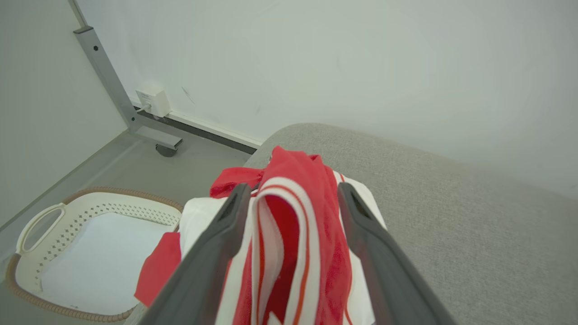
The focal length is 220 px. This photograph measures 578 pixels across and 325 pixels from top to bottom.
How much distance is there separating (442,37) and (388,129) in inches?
8.06

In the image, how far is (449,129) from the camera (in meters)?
0.443

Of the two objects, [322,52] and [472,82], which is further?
[322,52]

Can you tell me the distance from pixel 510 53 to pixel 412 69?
0.142 metres

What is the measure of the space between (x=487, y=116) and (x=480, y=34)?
0.489 feet

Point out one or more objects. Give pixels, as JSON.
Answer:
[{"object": "grey floor", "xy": [198, 164]}, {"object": "small white wall box", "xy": [153, 101]}, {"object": "white basket", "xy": [38, 223]}, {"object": "grey metal post", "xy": [106, 76]}]

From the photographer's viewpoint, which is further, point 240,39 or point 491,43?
point 240,39

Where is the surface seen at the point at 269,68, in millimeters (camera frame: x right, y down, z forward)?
(-47, -226, 573)

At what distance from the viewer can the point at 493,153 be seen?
0.428 metres

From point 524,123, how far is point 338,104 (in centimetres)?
34.5

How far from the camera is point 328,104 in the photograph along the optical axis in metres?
0.552

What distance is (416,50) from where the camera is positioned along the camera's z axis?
39.0 cm

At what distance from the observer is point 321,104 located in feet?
1.842

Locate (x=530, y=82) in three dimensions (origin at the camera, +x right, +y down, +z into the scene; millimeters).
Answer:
(388, -118, 334)

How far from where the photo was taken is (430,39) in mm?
369

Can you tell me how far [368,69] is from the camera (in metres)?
0.452

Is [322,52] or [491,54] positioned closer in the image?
[491,54]

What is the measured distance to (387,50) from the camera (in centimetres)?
41.4
